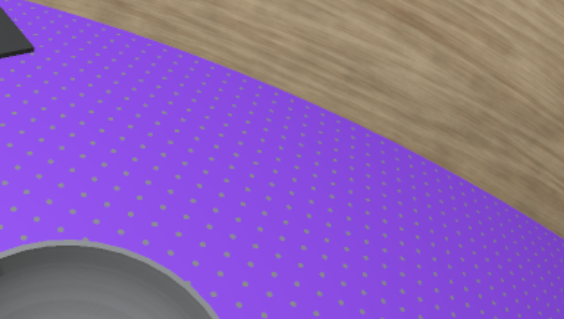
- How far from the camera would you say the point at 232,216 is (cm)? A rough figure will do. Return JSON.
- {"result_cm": 31}
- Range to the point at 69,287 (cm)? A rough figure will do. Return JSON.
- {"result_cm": 20}
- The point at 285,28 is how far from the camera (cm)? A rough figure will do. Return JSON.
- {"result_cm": 73}
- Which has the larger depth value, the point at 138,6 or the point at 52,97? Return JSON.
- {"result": "point at 138,6"}
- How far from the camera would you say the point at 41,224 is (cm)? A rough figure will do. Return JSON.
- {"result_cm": 24}
